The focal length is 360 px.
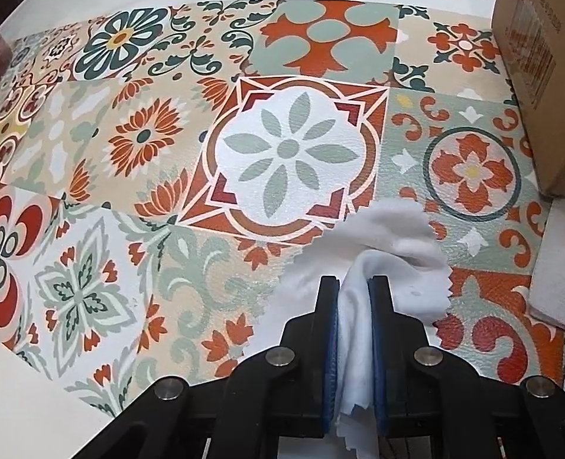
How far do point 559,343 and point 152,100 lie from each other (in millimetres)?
262

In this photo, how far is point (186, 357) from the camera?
14.8cm

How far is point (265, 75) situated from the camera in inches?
8.09

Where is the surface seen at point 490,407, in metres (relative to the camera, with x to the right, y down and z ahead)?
(0.041, 0.039, 0.060)

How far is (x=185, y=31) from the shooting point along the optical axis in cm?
24.5

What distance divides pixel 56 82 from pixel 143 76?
0.111m

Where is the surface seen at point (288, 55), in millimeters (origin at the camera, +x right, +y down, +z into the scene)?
(1, -108, 209)

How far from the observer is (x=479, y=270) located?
137 millimetres

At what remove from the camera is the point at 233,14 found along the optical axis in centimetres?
24.3

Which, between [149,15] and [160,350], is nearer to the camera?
[160,350]

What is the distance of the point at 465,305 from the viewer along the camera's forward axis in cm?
13.3

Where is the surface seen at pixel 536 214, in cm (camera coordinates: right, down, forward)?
(11.8, -0.5, 14.0)

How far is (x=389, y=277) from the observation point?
5.08 inches

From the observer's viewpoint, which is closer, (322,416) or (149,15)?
(322,416)

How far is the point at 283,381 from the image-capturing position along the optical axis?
0.248 feet

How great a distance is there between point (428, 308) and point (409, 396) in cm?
6.6

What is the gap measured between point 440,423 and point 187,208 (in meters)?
0.149

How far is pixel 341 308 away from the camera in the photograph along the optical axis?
0.349ft

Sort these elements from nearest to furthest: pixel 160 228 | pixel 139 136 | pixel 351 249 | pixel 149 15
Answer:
pixel 351 249 → pixel 160 228 → pixel 139 136 → pixel 149 15

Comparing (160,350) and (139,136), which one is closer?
(160,350)

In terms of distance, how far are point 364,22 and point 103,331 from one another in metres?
0.244

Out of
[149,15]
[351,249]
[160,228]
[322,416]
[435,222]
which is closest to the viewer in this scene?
[322,416]

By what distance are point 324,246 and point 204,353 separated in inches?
2.80
